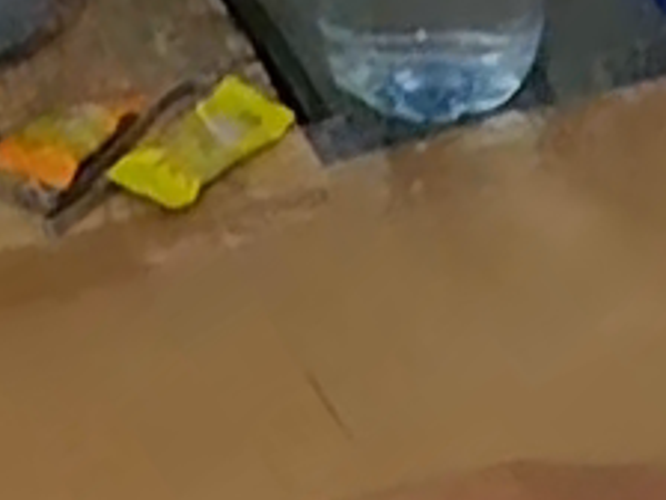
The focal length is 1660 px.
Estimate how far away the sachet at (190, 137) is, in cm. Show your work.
Endpoints: (140, 197), (270, 94)
Physical size ≈ 4.6 cm
Apparent size = √((270 − 140)² + (197 − 94)²) = 166 px
Depth = focal length × physical size ÷ apparent size = 1660 × 4.6 ÷ 166 = 46.0 cm
